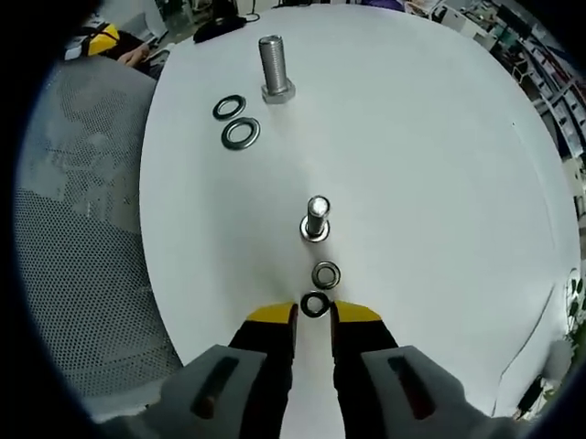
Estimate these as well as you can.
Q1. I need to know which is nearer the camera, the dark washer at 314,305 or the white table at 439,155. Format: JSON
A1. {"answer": "dark washer"}

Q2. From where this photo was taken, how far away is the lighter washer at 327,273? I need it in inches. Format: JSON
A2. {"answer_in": 5}

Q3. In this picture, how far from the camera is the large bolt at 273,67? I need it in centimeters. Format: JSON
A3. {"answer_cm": 12}

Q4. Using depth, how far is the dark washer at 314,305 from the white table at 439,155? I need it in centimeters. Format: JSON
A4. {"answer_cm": 18}

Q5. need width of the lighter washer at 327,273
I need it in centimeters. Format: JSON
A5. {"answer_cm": 2}

